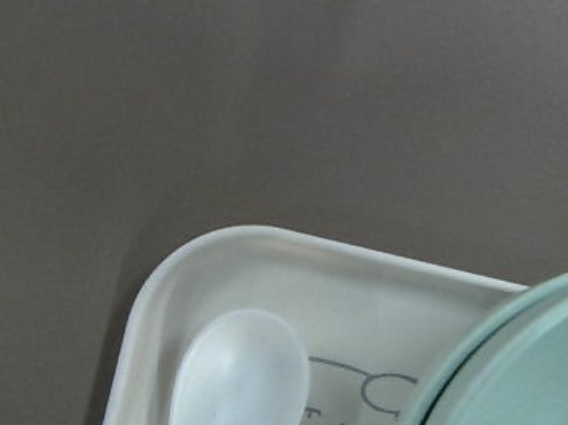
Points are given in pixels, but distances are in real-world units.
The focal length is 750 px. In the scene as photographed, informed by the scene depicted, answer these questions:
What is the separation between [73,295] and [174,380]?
0.038 metres

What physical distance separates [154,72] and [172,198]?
36 mm

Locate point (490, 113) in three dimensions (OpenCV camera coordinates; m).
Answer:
(0.063, -0.030, 0.222)

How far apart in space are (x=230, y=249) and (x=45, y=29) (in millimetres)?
81

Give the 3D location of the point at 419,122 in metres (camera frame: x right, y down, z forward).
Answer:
(0.041, -0.027, 0.221)

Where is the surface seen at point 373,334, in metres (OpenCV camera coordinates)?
(0.027, 0.036, 0.223)

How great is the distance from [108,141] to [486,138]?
11.2cm

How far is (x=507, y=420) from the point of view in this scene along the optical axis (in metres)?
0.188

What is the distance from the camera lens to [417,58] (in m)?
0.220

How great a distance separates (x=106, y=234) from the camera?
22.0cm

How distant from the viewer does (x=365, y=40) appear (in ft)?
0.719

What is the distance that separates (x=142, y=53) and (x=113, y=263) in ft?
0.201

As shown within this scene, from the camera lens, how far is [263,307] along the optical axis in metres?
0.221

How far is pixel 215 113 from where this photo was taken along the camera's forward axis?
219 mm

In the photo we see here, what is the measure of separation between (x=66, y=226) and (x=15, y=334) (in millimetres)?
34

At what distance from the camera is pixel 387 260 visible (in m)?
0.216

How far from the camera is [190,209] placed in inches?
8.68

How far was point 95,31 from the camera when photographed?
0.710 feet
